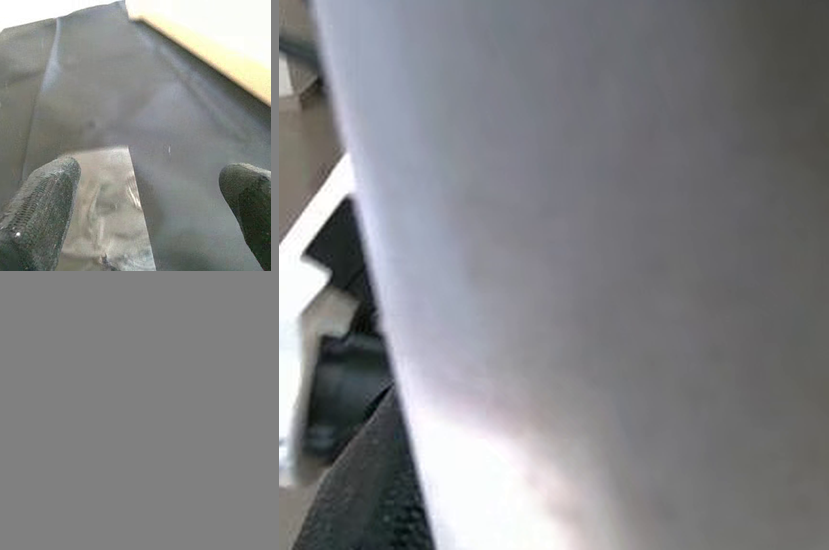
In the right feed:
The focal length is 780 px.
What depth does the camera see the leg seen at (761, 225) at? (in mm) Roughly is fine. 45
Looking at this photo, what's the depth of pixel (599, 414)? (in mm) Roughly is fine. 54
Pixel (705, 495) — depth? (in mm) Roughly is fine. 56
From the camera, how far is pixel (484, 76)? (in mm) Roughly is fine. 46
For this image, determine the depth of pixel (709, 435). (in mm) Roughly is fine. 53
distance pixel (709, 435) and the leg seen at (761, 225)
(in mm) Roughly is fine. 16
